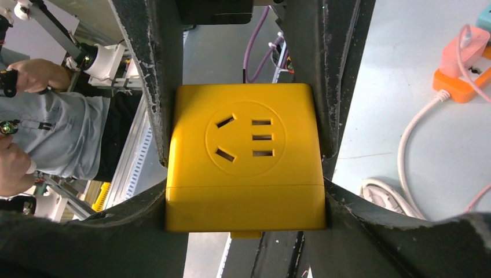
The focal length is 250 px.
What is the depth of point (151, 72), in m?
0.087
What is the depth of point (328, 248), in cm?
9.1
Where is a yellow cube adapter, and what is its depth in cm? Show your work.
Position in the image: (244, 190)
Edges: (245, 84), (245, 237)
Apparent size = 237 − 84 = 153 px
True size ≈ 5.9 cm
Depth = focal length × true size ÷ apparent size = 250 × 5.9 ÷ 153 = 9.6 cm
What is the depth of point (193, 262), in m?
0.492
